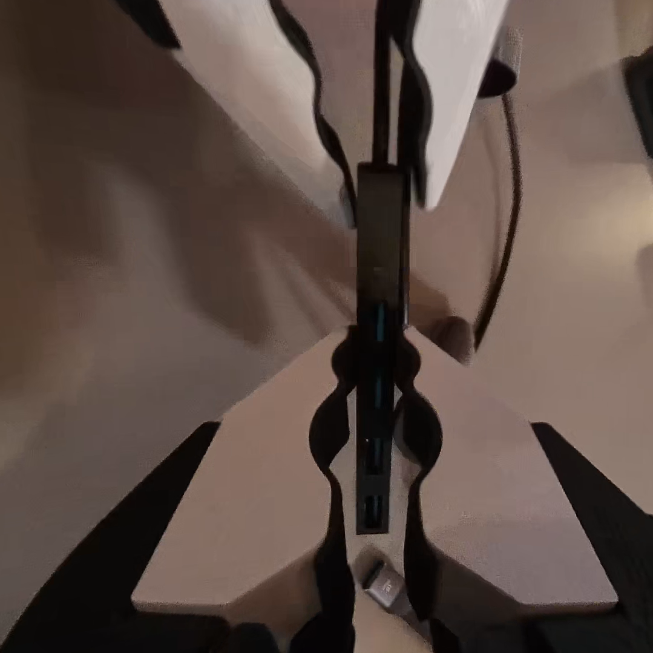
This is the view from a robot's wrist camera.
Work out how far pixel (115, 411) is from the camera's viewpoint. Give it in mm. Leave out the unit.
171
Compare the depth of pixel (431, 359) and pixel (261, 224). Which is farther?
pixel (261, 224)
Where along the depth axis is pixel (45, 128), counting from the camera in mm? Leave out the unit.
167
Work out whether pixel (627, 195) or pixel (140, 334) is the more distant one.
pixel (627, 195)
Checking: how far is pixel (57, 247) from my camera right now in mm? Leave out the unit.
166
Checking: how far is pixel (57, 247) from pixel (627, 195) in mm? Leave out the unit.
373
Let me check the distance from pixel (115, 411) to pixel (45, 128). Give it in mm. Leave out the unit.
90
